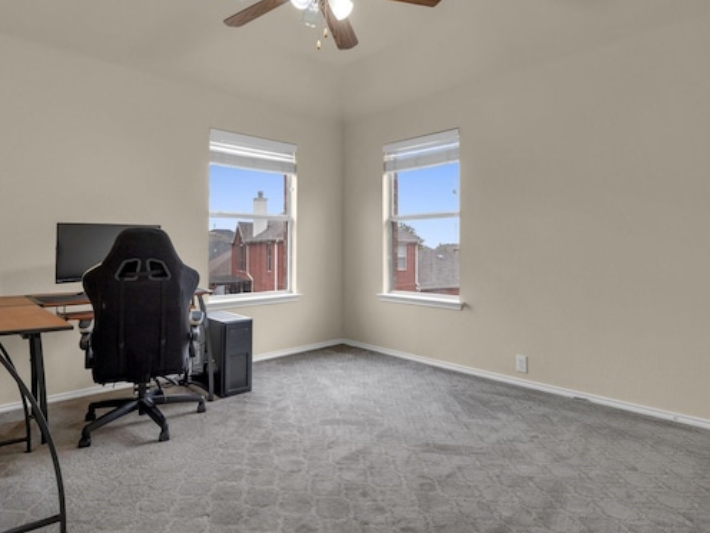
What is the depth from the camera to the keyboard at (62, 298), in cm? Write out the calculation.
Edges: (34, 300), (86, 296)
Actual size parallel to the image plane ~ 33.4 cm
Apparent size = sqrt((86 - 34)**2 + (300 - 296)**2) = 52 px
Focal length ~ 490 px
Distance = focal length * actual size / apparent size = 490 * 33.4 / 52 = 314.7 cm
